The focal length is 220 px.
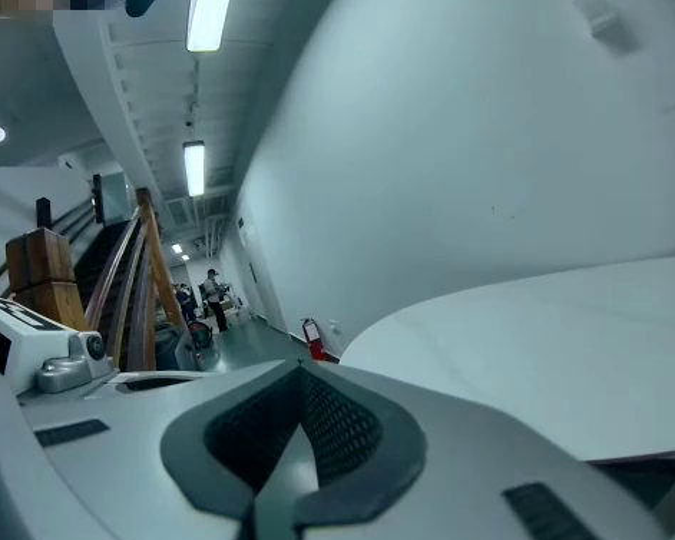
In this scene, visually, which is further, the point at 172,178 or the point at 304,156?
the point at 172,178

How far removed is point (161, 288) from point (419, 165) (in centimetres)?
248.5

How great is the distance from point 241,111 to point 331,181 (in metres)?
1.441

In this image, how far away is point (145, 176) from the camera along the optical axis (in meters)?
1.625

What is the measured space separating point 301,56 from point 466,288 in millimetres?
1447

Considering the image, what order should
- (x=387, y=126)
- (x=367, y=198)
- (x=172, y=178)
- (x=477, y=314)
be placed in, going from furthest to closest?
(x=172, y=178) > (x=367, y=198) > (x=387, y=126) > (x=477, y=314)

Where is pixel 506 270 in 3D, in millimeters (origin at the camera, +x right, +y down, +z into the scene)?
(532, 5, 605)

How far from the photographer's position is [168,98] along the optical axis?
42.80 inches

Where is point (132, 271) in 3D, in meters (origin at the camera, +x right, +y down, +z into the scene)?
(-1.268, 0.025, 1.005)

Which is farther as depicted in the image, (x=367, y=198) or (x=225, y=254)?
(x=225, y=254)

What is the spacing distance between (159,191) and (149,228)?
2.711ft

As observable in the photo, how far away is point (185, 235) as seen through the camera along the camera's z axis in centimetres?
338.2

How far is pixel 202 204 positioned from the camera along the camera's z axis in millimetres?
2881

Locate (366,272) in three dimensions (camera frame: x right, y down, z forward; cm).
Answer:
(15.3, 1.6, 115.8)

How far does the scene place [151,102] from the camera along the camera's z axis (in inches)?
40.38

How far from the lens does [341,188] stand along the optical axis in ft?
3.571

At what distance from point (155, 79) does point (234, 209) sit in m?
2.217

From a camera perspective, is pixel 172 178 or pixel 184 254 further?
pixel 184 254

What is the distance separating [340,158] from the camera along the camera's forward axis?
3.328 feet

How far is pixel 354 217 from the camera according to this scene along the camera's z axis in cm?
108.9

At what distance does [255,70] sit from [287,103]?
571 millimetres

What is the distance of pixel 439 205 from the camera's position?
2.372ft

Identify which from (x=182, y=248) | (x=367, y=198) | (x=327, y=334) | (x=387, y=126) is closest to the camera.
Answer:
(x=387, y=126)
